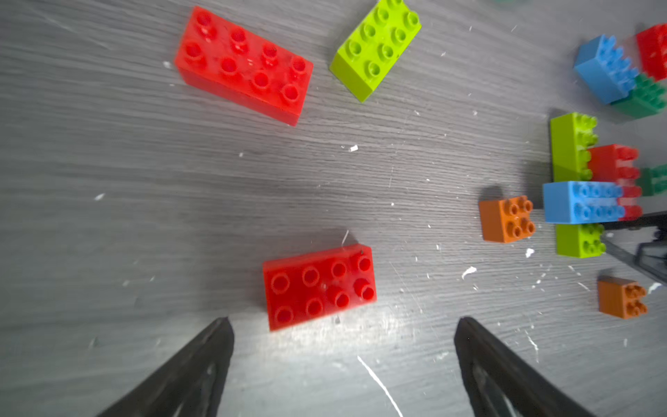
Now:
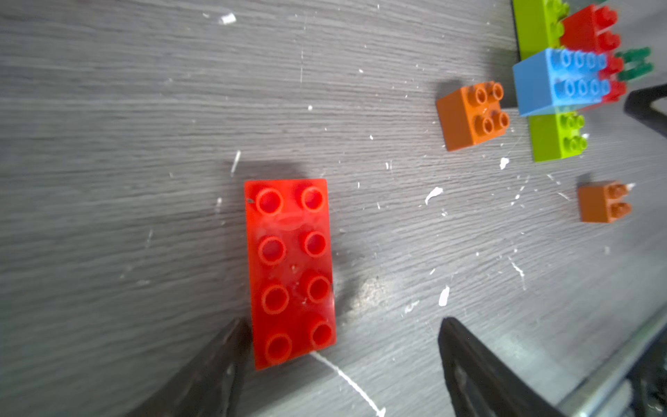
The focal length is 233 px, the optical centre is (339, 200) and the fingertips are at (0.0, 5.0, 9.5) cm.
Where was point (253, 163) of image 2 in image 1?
[354, 239]
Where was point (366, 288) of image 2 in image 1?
[411, 335]
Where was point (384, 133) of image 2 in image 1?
[438, 224]
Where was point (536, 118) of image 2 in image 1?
[559, 224]
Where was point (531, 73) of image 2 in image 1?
[556, 194]
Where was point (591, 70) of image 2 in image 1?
[608, 198]
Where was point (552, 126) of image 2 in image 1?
[573, 230]
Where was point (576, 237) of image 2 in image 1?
[592, 325]
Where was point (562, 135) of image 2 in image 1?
[582, 239]
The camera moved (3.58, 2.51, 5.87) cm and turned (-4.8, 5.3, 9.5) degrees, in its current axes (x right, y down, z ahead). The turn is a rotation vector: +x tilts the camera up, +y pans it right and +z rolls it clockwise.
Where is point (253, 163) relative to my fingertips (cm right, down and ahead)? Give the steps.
Match in image 1: (354, 239)
Lens distortion: small
With the camera's turn undone = (354, 239) rotated by (4.8, -5.3, -9.5) degrees = (337, 218)
Parallax in x = 337 − 253 = 84 px
Pixels from centre = 337 − 339 = -2 px
Depth = (focal length × move right − pixels from centre × move ahead) ÷ parallax = (233 × 3.58 − (-2) × 5.87) ÷ 84 = (834.14 − (-11.74)) ÷ 84 = 845.88 ÷ 84 = 10.1 cm
Right of the camera = (x − centre x) × depth ÷ focal length = (253 − 339) × 10.1 ÷ 233 = -3.7 cm
Down from the camera = (y − centre y) × depth ÷ focal length = (163 − 200) × 10.1 ÷ 233 = -1.6 cm
From the fingertips = (right, down, depth) − fingertips = (-3.7, -1.6, 10.1) − (0.0, 5.0, 9.5) = (-3.7, -6.6, 0.6) cm
Would closing now pinch that exact spot? no
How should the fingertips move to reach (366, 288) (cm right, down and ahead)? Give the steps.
Match in image 1: (411, 335)
Lens distortion: small
With the camera's turn undone = (411, 335) rotated by (4.8, -5.3, -9.5) degrees = (404, 296)
Parallax in x = 404 − 366 = 38 px
Pixels from centre = 404 − 339 = 65 px
Depth = (focal length × move right − pixels from centre × move ahead) ÷ parallax = (233 × 3.58 − 65 × 5.87) ÷ 38 = (834.14 − 381.55) ÷ 38 = 452.59 ÷ 38 = 11.9 cm
Right of the camera ≈ 1.4 cm
Down from the camera ≈ 4.2 cm
From the fingertips = (right, down, depth) − fingertips = (1.4, 4.2, 11.9) − (0.0, 5.0, 9.5) = (1.4, -0.8, 2.4) cm
Would closing now pinch that exact spot? no
